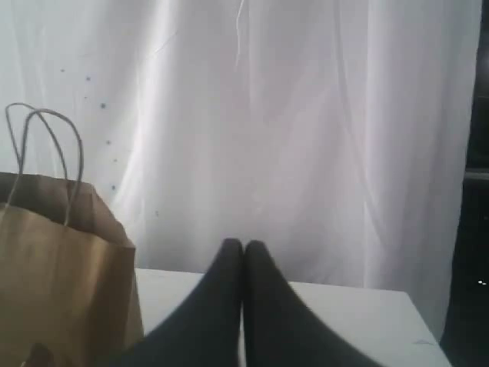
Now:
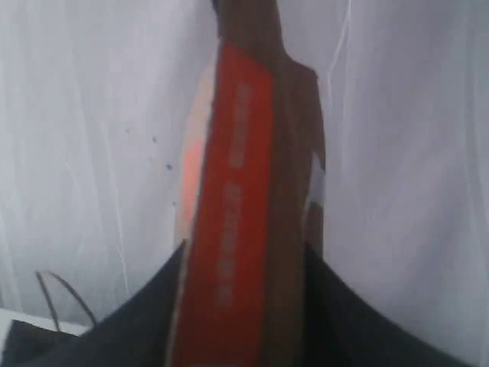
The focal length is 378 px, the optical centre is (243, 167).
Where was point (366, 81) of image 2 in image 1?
[269, 27]
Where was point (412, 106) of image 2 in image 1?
[302, 47]
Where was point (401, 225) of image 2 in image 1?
[300, 144]
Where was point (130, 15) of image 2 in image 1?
out of view
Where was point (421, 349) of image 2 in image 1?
on the gripper
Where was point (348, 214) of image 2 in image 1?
[261, 139]
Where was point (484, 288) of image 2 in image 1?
[363, 193]
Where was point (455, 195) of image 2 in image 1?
[337, 117]
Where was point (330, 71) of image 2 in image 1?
[243, 19]
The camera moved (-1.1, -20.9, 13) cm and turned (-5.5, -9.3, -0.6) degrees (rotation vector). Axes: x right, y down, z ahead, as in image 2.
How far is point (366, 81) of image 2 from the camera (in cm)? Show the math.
Same point in image 1: (269, 27)
Lens distortion: small
Corrected for the turn = (269, 27) rotated by (5.5, 9.3, 0.6) degrees = (336, -20)
Parallax in y = -20 − 81 = -101 px
Pixels from centre = -20 − 167 = -187 px
Depth = (focal length × move down − pixels from centre × move ahead) / parallax = (378 × (-20.9) − (-187) × 13) / (-101) = (-7900.2 − (-2431)) / (-101) = -5469.2 / (-101) = 54.2 cm
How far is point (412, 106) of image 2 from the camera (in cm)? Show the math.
Same point in image 1: (302, 47)
Lens distortion: small
Corrected for the turn = (302, 47) rotated by (5.5, 9.3, 0.6) degrees = (372, 1)
Parallax in y = 1 − 106 = -105 px
Pixels from centre = 1 − 167 = -166 px
Depth = (focal length × move down − pixels from centre × move ahead) / parallax = (378 × (-20.9) − (-166) × 13) / (-105) = (-7900.2 − (-2158)) / (-105) = -5742.2 / (-105) = 54.7 cm
